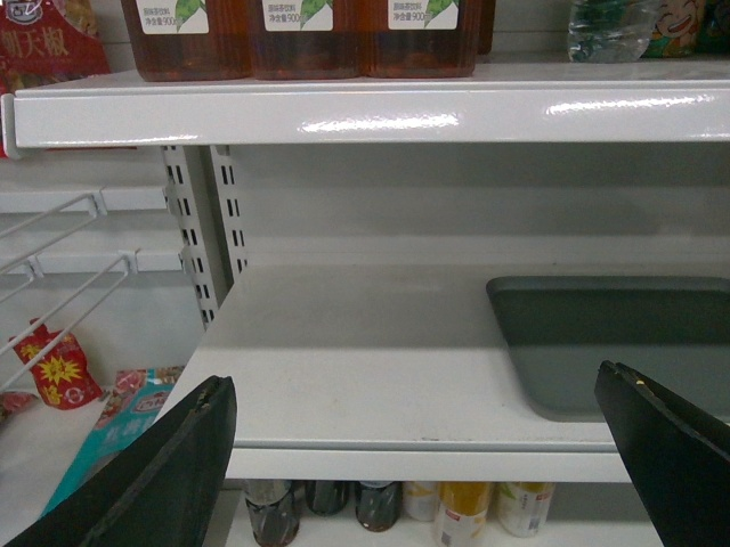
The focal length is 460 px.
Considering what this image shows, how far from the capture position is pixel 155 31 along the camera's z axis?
266 mm

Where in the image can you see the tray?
(616,342)

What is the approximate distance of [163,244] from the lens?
67.3cm

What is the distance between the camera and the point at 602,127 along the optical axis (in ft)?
0.786

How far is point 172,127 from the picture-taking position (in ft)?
0.818

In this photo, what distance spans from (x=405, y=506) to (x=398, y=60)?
0.570 meters

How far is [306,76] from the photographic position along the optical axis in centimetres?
26.7

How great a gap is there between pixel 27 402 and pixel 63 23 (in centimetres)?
61.6

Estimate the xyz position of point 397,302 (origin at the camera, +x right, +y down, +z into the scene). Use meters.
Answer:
(0.028, 0.024, 0.604)

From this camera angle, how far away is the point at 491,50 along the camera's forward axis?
51.5 cm

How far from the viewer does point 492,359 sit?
0.497 m

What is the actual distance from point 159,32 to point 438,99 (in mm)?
168

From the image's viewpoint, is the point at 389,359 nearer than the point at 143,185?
Yes

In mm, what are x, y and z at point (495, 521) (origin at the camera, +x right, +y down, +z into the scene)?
(164, 326, 632)

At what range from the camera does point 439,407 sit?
17.15 inches

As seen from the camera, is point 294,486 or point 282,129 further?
point 294,486

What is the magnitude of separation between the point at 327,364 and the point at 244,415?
10.3 centimetres

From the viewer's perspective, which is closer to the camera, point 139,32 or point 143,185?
point 139,32
